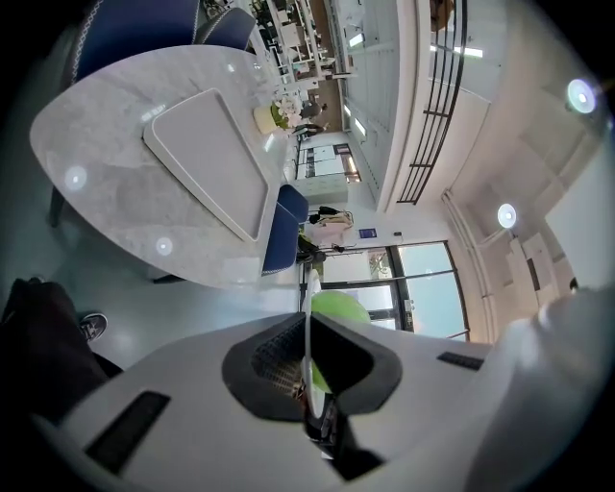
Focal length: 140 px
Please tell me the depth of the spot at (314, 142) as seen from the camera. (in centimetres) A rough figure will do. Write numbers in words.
five hundred forty-two centimetres
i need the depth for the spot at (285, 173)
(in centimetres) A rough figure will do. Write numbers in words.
four hundred five centimetres
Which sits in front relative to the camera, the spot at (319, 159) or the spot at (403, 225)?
the spot at (403, 225)
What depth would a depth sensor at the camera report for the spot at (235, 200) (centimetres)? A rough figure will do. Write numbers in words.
thirty-eight centimetres
